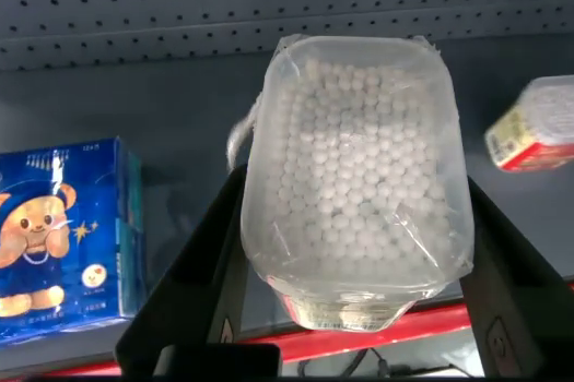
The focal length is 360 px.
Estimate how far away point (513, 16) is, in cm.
41.1
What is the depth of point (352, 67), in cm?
12.6
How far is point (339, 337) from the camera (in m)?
0.309
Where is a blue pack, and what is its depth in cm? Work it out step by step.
Location: (58, 279)
Edges: (50, 149), (60, 331)
Apparent size = sqrt((60 - 50)**2 + (331 - 149)**2) = 182 px
Real size ~ 14.3 cm
Depth = focal length * real size / apparent size = 360 * 14.3 / 182 = 28.3 cm
